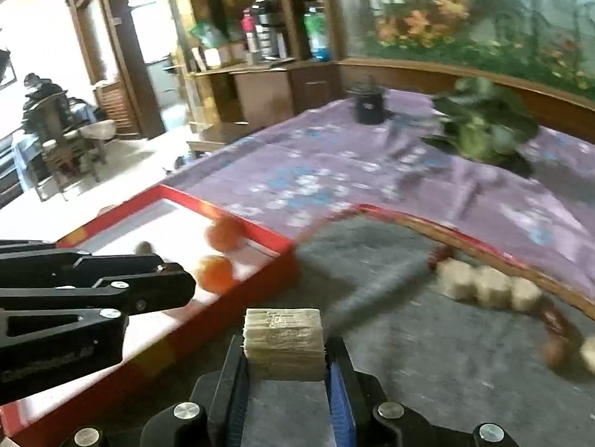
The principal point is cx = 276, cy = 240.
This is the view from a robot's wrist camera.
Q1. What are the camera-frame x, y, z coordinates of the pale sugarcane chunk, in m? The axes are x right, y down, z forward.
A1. (0.001, 0.026, 0.108)

